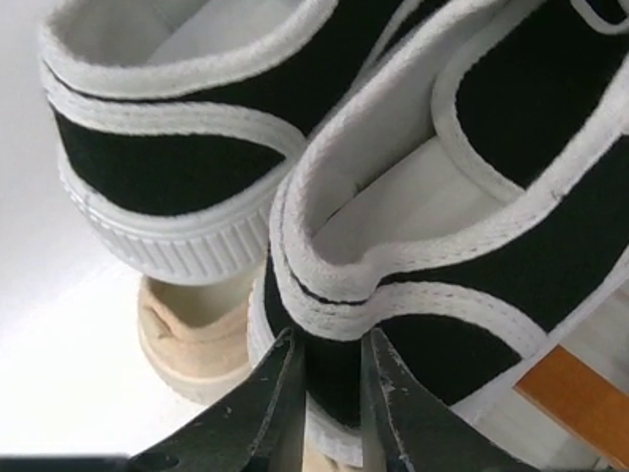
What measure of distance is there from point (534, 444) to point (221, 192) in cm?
24.1

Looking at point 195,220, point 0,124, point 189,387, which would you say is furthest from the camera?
point 0,124

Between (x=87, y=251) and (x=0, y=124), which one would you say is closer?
(x=87, y=251)

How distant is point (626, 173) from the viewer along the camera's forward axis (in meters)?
0.145

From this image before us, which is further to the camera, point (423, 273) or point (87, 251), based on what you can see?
point (87, 251)

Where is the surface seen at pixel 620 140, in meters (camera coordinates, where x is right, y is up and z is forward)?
(0.071, 0.022, 0.140)

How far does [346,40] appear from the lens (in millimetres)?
167

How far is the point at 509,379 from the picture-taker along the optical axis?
15.5cm

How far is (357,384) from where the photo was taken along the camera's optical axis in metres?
0.141

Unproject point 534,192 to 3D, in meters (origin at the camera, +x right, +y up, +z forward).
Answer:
(0.049, 0.010, 0.135)

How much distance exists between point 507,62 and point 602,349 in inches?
9.05

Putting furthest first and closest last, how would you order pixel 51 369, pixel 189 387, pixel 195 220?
pixel 51 369 → pixel 189 387 → pixel 195 220

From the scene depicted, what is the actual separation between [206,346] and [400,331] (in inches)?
5.69

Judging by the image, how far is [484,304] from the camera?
143 millimetres

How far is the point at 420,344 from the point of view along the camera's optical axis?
14.4 cm

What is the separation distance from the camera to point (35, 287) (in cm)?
39.7

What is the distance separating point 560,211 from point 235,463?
10.0cm

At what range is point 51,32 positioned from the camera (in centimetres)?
15.3

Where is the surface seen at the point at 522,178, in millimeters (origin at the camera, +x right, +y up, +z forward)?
(55, 15, 161)

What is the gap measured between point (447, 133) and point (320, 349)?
70 millimetres

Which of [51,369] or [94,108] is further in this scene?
[51,369]

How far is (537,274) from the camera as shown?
144 millimetres

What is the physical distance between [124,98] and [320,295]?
0.225 ft
